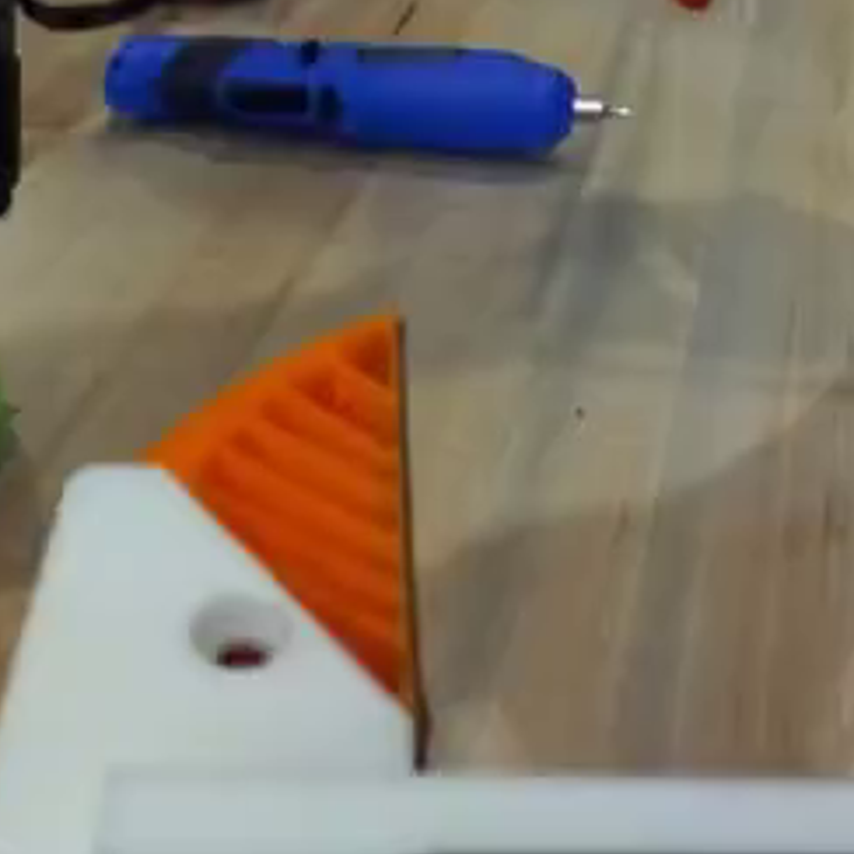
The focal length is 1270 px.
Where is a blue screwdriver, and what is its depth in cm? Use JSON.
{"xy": [477, 103], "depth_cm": 53.8}
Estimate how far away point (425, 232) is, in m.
0.52
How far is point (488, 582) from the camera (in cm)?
36.9
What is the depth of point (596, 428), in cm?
42.6
